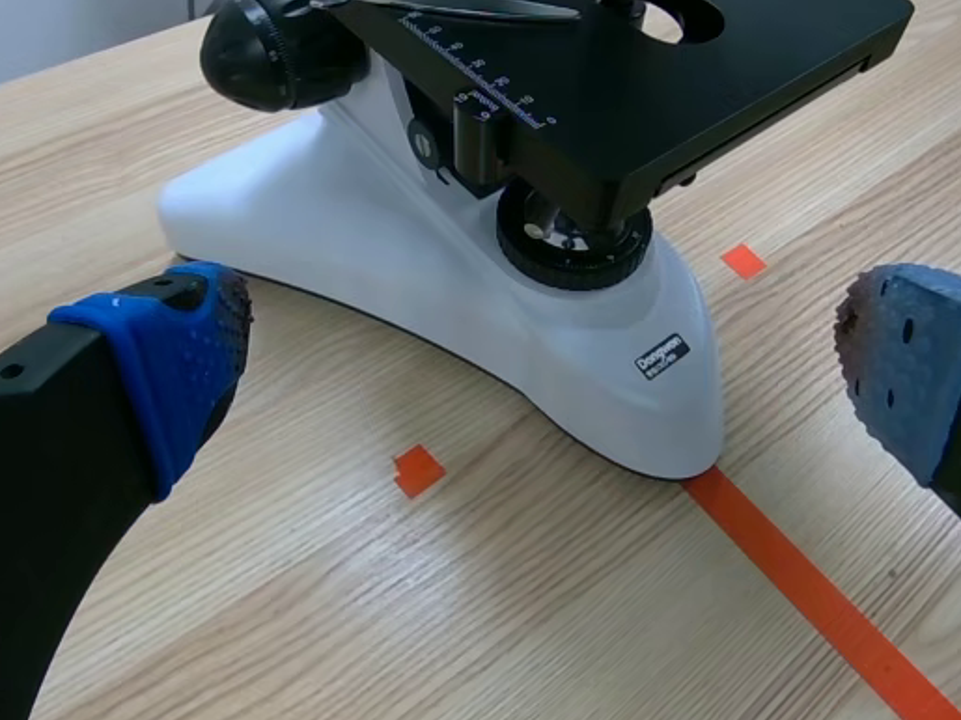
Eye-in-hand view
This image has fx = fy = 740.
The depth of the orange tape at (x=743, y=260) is 0.404 metres.
